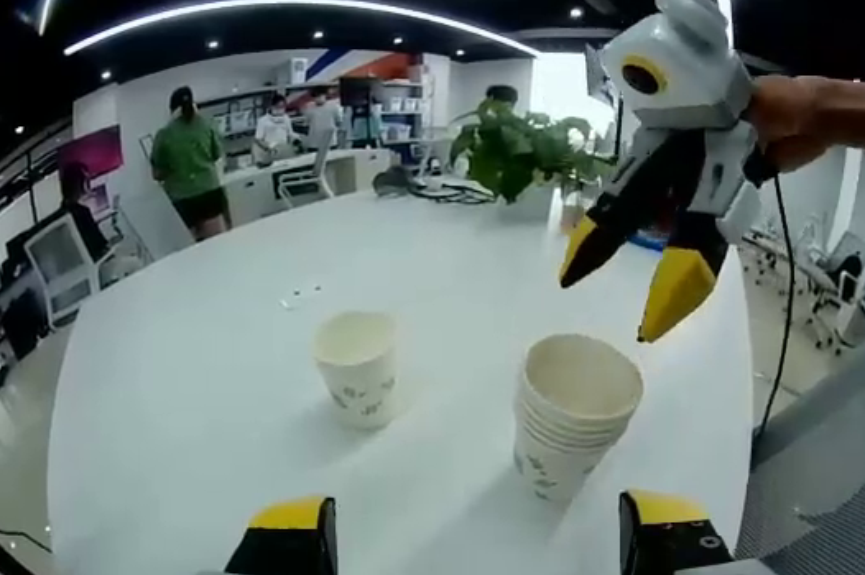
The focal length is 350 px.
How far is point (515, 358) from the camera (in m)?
0.378
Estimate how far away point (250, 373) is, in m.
0.331
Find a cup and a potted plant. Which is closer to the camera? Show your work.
Cup: at (354, 350), depth: about 25.0 cm
Potted plant: at (522, 156), depth: about 70.0 cm
Comparison: 25.0 < 70.0
Answer: cup
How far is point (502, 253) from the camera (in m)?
0.631
